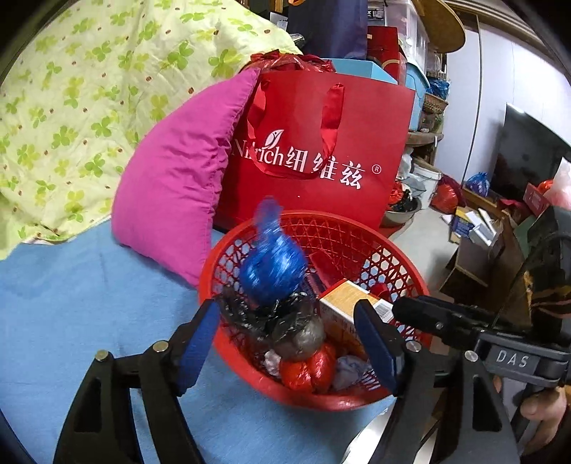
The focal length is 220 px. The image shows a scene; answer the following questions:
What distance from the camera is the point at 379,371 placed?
73 mm

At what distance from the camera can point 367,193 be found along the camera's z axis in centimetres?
30.0

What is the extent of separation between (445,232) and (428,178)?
43.6 centimetres

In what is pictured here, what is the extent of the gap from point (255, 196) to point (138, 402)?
0.382m

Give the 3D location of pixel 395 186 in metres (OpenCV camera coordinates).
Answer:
(0.630, -0.335, 1.104)

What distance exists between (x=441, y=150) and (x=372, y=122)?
2128mm

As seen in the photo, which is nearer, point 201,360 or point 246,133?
point 201,360

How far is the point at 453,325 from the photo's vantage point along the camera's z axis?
0.311 feet

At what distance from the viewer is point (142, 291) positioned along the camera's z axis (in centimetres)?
32.2

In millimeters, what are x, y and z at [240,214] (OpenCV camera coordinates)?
(-89, -61, 425)

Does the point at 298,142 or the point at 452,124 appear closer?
the point at 298,142

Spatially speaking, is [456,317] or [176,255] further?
[176,255]

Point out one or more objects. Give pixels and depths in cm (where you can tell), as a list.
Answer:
- crumpled blue plastic bag (271, 268): 18.5 cm
- orange-and-white carton (343, 303): 21.6 cm
- green-flowered quilt (89, 100)
- magenta pillow (175, 186): 29.9 cm
- red mesh basket (360, 236)
- red paper gift bag (321, 154): 29.8 cm

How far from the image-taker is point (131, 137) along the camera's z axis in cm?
62.4

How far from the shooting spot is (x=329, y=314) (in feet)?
0.716

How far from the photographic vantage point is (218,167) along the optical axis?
0.323 meters

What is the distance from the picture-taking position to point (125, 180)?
1.185 ft

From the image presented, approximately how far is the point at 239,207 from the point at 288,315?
11.39 inches
